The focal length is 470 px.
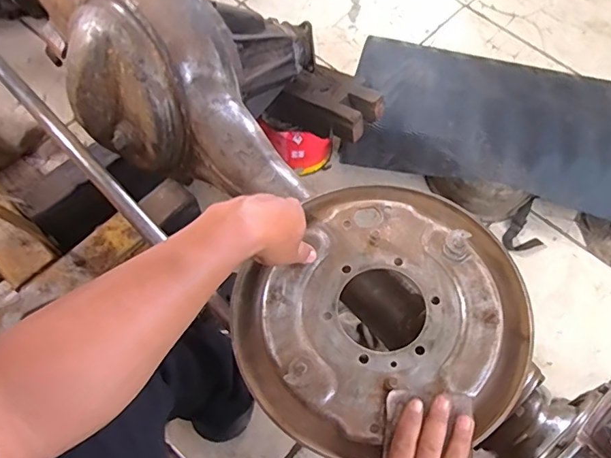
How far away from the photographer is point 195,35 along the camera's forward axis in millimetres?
596

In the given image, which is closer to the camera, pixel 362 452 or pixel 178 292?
pixel 178 292

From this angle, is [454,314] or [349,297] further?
[349,297]

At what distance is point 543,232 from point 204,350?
71.7 cm

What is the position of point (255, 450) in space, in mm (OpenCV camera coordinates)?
(-80, 363, 734)

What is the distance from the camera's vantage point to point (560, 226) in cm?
94.6

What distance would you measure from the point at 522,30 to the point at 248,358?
1132 millimetres

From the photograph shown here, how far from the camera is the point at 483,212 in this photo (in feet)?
3.055

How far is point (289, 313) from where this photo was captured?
47.5 centimetres

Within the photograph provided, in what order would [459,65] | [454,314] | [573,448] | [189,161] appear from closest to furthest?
1. [573,448]
2. [454,314]
3. [189,161]
4. [459,65]

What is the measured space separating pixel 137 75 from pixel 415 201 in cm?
35.9

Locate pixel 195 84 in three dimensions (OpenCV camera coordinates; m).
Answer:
(-0.131, -0.170, 0.599)

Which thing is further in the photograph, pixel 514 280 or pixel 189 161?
pixel 189 161

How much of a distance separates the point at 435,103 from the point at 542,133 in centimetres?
20.5

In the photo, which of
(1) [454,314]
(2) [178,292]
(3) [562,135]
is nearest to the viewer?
(2) [178,292]

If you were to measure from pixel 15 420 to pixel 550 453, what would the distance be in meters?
0.429

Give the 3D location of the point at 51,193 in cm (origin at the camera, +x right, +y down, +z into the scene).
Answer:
(-39.5, -5.1, 76.7)

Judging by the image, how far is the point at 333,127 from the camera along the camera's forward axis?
798mm

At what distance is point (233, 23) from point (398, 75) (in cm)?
36.8

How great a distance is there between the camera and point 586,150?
883 millimetres

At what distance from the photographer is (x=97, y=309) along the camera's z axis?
1.062ft

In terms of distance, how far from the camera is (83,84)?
612 mm

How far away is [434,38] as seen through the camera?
1.181 metres
